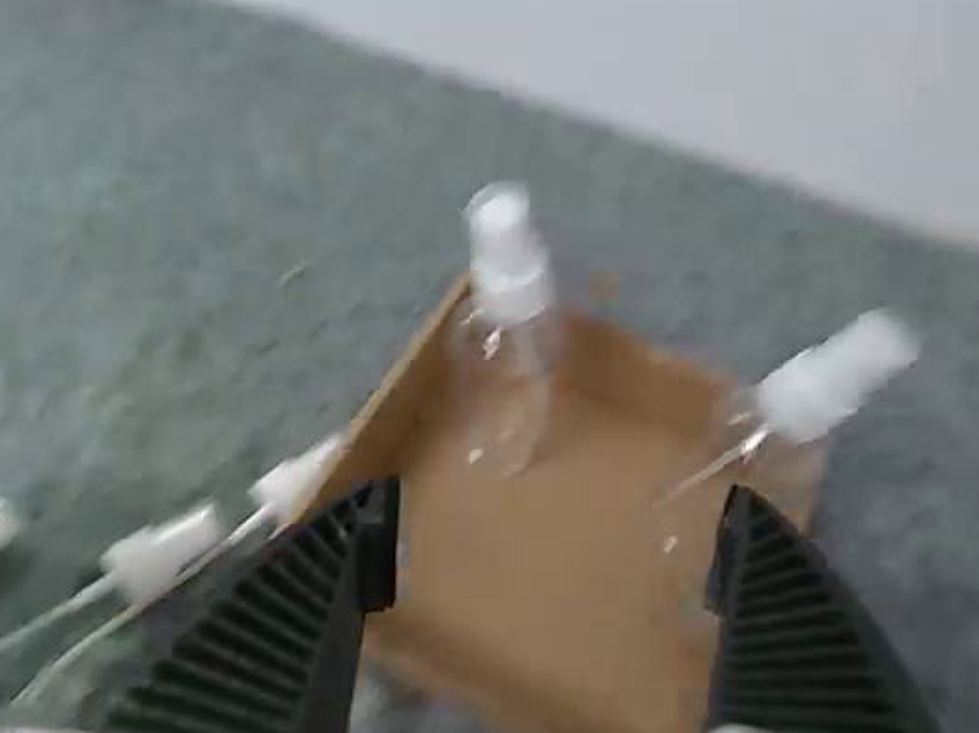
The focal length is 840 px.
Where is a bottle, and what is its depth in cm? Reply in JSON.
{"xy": [493, 381], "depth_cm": 43.3}
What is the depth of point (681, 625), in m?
0.38
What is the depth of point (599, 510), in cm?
40.7
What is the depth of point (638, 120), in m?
0.59
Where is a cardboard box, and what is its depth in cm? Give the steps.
Position in the image: (547, 618)
Endpoints: (466, 706), (639, 342)
Apparent size = √((639 − 466)² + (706 − 342)²) = 403 px
Real size ≈ 17.8 cm
Distance = focal length × real size ÷ apparent size = 840 × 17.8 ÷ 403 = 37.1 cm
